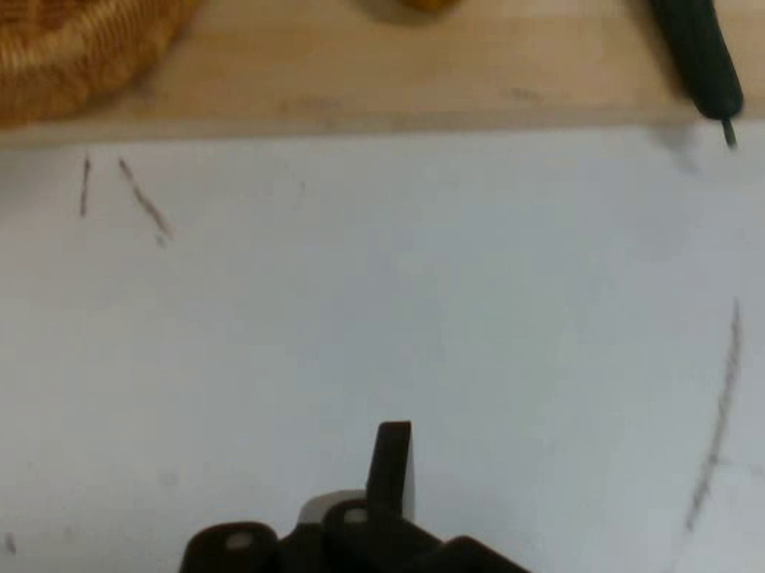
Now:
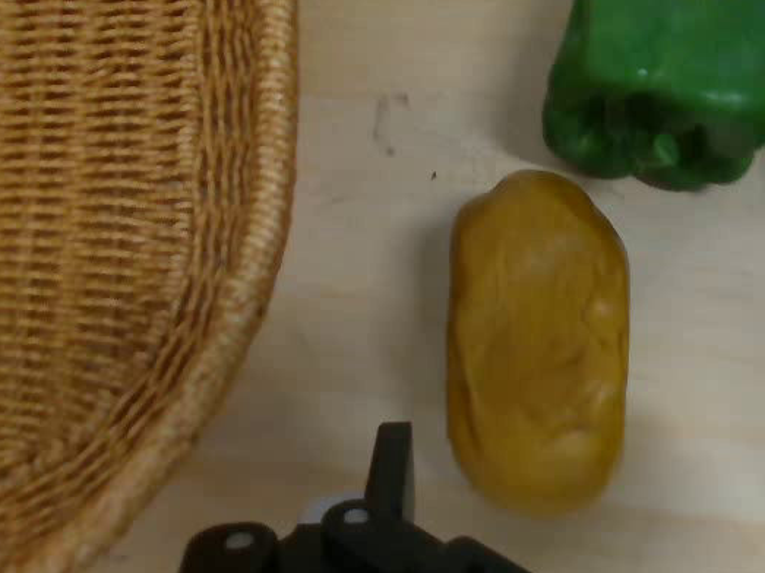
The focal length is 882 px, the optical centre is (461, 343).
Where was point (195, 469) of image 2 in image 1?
[203, 48]
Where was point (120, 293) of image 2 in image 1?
out of view
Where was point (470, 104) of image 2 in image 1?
out of view
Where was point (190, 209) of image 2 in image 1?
out of view
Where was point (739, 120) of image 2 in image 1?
out of view
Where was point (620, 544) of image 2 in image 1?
[494, 52]
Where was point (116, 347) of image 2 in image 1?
out of view
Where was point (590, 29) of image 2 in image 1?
out of view
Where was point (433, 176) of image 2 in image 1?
out of view
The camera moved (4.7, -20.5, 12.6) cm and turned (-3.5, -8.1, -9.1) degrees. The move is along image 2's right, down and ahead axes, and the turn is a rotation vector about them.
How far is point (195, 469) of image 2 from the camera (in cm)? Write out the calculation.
In image 1: (203, 48)
Lens distortion: small
With the camera's turn undone = (203, 48) rotated by (3.5, 8.1, 9.1) degrees = (382, -32)
Parallax in y = -32 - 469 = -501 px
Pixels from centre = -32 - 343 = -375 px
Depth = (focal length * move down - pixels from centre * move ahead) / parallax = (882 * (-20.5) - (-375) * 12.6) / (-501) = (-18081 - (-4725)) / (-501) = -13356 / (-501) = 26.7 cm
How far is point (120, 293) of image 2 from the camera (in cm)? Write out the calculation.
In image 1: out of view, so can't triangulate
Depth by eye: about 27.4 cm
